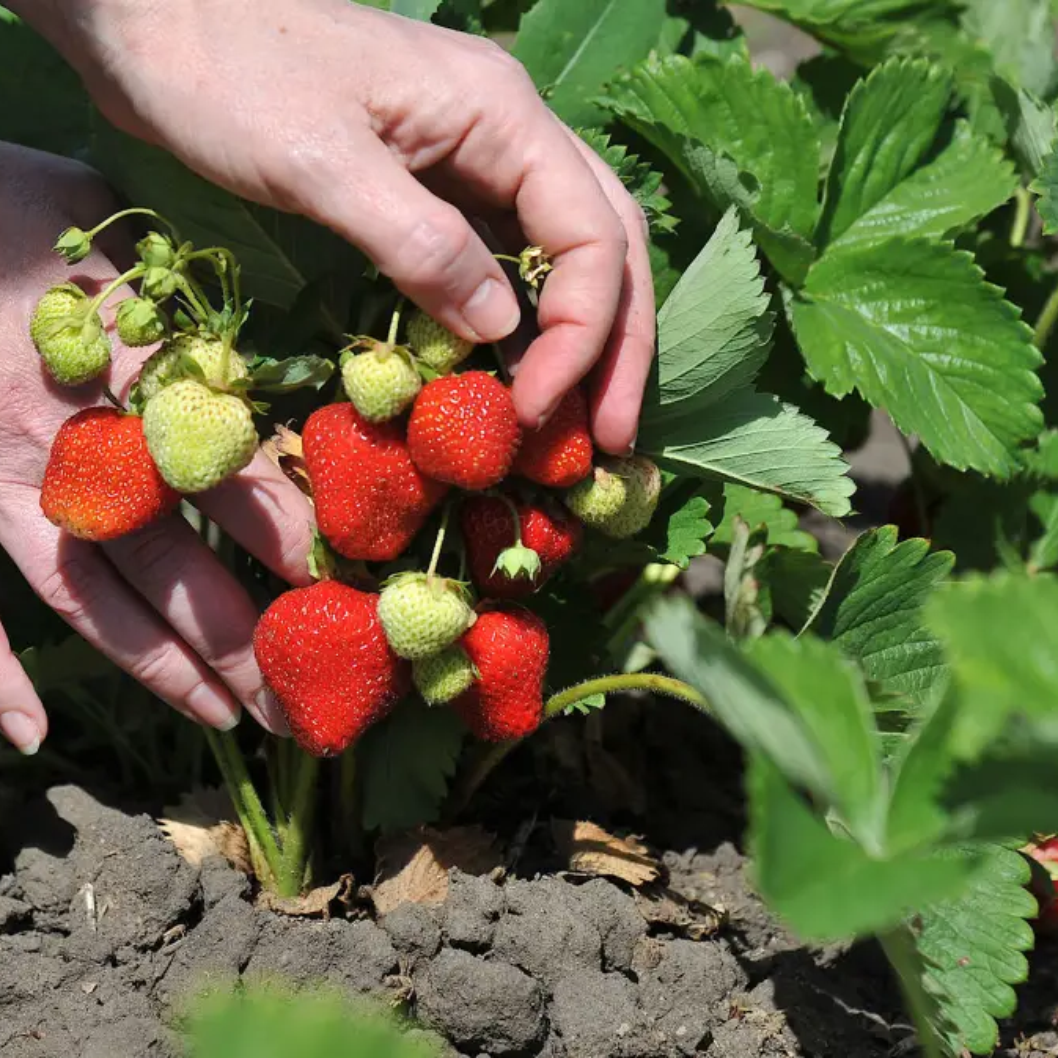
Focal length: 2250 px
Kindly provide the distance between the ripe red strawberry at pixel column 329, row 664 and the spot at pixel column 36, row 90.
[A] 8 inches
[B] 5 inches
A
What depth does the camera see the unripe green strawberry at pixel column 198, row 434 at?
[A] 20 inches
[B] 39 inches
A
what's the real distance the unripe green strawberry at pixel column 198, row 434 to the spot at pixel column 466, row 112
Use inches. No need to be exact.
4 inches
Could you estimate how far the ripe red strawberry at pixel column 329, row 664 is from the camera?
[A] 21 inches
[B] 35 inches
A
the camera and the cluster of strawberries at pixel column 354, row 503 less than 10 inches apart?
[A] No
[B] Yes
A
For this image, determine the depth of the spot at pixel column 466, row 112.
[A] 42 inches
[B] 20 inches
B
